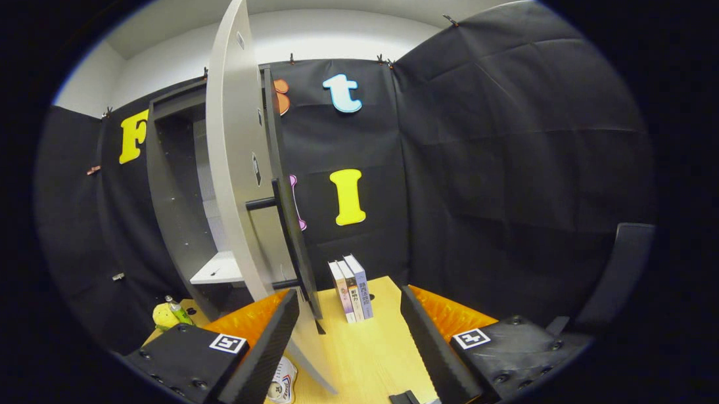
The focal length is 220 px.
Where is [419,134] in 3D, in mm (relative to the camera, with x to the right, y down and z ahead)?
(314, -400, 1036)

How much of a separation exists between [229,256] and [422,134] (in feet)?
3.516

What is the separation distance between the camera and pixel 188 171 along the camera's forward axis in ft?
1.935

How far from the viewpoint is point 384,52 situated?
108.1cm

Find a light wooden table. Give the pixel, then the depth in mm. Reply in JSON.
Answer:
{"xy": [376, 356], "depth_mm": 463}

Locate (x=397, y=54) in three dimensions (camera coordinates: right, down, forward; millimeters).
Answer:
(274, -1130, 1106)

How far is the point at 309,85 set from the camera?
3.107ft

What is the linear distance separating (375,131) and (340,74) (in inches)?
17.03

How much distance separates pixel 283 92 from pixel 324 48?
48.2 cm

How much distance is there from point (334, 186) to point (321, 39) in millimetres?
1091

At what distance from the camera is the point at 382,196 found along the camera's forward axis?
3.624 ft

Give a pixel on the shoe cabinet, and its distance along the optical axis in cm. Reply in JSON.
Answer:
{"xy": [186, 218], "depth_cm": 52.8}

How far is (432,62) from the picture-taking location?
2.562 ft

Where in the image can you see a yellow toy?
(164, 316)

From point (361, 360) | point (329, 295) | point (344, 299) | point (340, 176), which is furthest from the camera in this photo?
point (340, 176)

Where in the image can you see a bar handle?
(288, 240)

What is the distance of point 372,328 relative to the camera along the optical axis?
591mm

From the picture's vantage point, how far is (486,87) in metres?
0.577

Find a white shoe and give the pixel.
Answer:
[282,381]

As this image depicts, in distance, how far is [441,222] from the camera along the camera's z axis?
101.9cm

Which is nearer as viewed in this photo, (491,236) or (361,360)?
(361,360)

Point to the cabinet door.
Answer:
(235, 172)

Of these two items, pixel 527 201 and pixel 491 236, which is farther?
pixel 491 236
